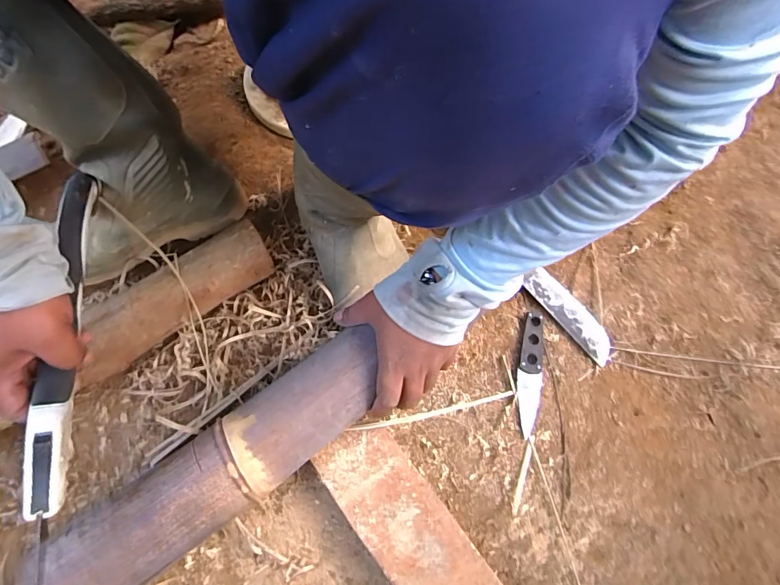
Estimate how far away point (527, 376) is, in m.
0.515
